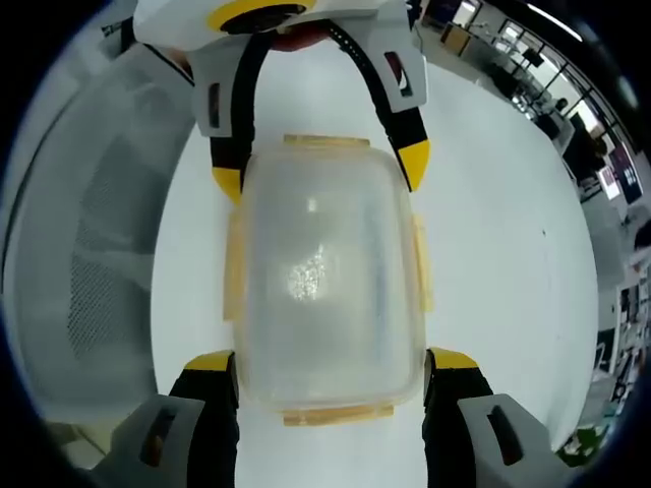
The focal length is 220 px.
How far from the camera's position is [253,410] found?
143 mm

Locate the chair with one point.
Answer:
(92,254)

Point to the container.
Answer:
(326, 275)

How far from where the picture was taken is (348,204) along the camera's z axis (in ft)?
0.56

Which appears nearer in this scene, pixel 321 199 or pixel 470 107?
pixel 321 199

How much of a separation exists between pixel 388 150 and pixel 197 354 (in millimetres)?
297

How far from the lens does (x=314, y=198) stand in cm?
16.7

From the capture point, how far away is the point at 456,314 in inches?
7.48

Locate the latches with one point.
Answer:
(419, 264)

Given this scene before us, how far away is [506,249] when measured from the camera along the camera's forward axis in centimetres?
22.4

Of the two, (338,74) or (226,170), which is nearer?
(226,170)

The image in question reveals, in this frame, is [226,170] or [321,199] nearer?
[226,170]

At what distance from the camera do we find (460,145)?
0.27 metres

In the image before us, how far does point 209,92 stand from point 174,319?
7.35 inches

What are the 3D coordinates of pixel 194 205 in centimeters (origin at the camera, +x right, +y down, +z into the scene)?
(-13.7, -4.5, 18.7)

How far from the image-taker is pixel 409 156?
0.11 m

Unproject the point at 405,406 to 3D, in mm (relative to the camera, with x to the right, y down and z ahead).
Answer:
(75, 152, 159)

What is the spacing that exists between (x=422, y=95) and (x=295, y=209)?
0.395 ft

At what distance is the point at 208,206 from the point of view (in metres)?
0.19

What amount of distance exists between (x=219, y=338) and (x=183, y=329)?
3.8 cm
